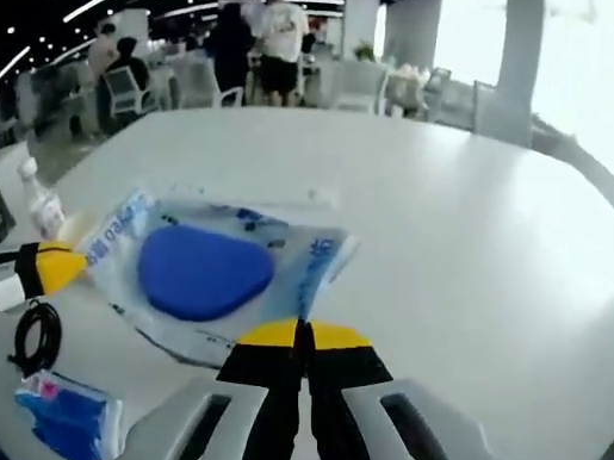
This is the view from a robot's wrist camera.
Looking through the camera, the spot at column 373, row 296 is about 28.0cm away.
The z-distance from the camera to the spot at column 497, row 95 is 83.5cm.
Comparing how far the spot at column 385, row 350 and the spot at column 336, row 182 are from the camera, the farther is the spot at column 336, row 182.
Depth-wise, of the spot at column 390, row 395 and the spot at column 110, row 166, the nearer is the spot at column 390, row 395.
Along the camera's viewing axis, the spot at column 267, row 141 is 59.9cm out.
